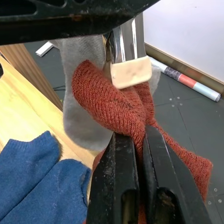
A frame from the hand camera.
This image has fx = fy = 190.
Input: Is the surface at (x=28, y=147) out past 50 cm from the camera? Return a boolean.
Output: False
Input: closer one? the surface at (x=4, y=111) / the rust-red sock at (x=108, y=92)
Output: Looks like the rust-red sock at (x=108, y=92).
